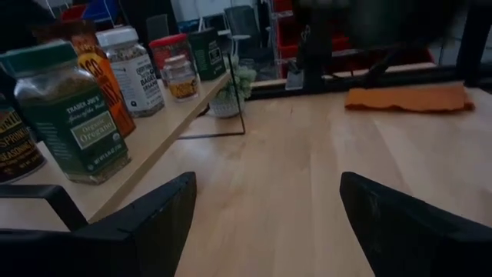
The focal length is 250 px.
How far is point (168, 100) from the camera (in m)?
0.381
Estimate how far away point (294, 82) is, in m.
0.746
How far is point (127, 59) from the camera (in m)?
0.296
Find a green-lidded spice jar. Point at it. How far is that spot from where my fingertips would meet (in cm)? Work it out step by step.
Where the fingertips would meet: pixel (270, 184), depth ≈ 11.0 cm
Green-lidded spice jar: pixel (58, 92), depth ≈ 17.0 cm
Forward = object depth - fingertip depth = 17.0 - 11.0 = 6.0 cm
Right of the fingertips ≈ -14.1 cm
Down from the fingertips ≈ -5.2 cm
Total distance = sqrt(forward^2 + right^2 + down^2) = sqrt(6.0^2 + (-14.1)^2 + (-5.2)^2) = 16.2 cm
